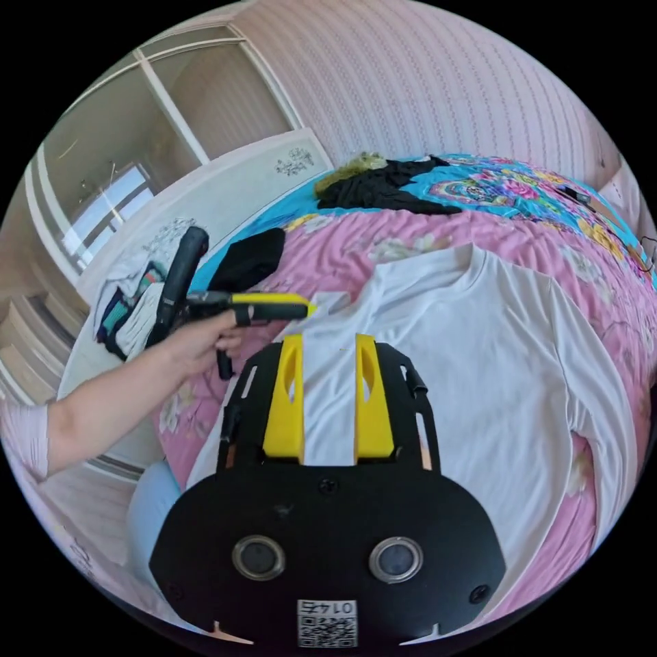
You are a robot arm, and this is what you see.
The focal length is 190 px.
distance from camera to the spot at pixel (x=408, y=306)?
a: 1549 mm
b: 704 mm
c: 145 mm
d: 320 mm
d
How far is the spot at pixel (x=442, y=326) from where the picture was taken?
a: 281 mm
b: 533 mm
a
closer to camera: the spot at pixel (x=348, y=321) or the spot at pixel (x=375, y=205)?
a: the spot at pixel (x=348, y=321)
b: the spot at pixel (x=375, y=205)
a
